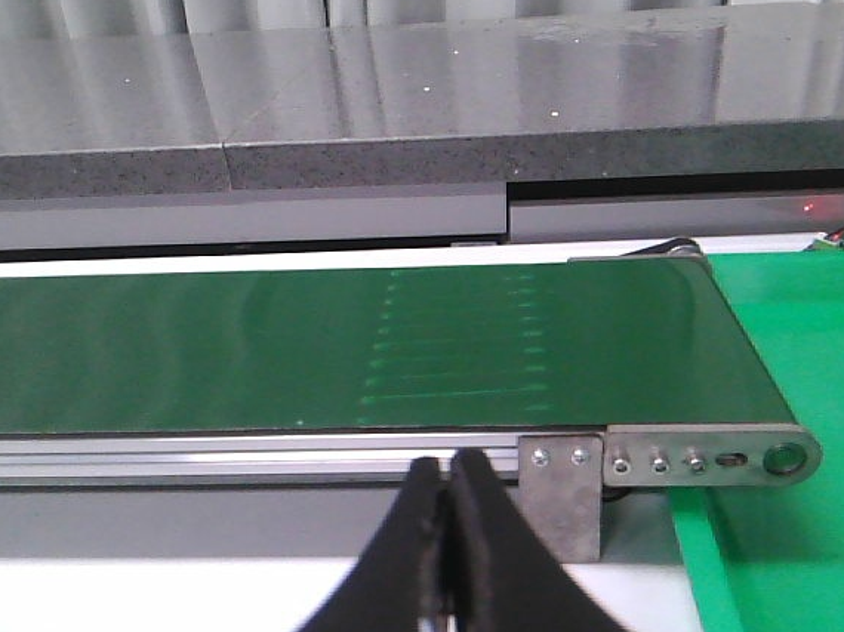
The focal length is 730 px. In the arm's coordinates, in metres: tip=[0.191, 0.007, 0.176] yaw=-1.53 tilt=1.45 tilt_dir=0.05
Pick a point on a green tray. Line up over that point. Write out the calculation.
Green tray: pixel (818, 416)
Where the gripper would land: below the image
Gap right in the image ≈ 0.187 m
Gap up in the image ≈ 0.233 m
Image right, in the arm's axes = (cos(yaw), sin(yaw)) = (cos(-1.53), sin(-1.53)) = (0.041, -0.999)
Image up, in the arm's axes = (-sin(yaw), cos(yaw)) = (0.999, 0.041)
Move = gap right × image right + gap up × image up = 0.187 × (0.041, -0.999) + 0.233 × (0.999, 0.041) = (0.240, -0.177) m
New position = tip + move = (0.191, 0.007) + (0.240, -0.177) = (0.431, -0.170) m
Distance to move = √(0.240² + (-0.177)²) = 0.298 m
Lined up already (within 0.02 m)? 0.298 ≥ 0.02, so no
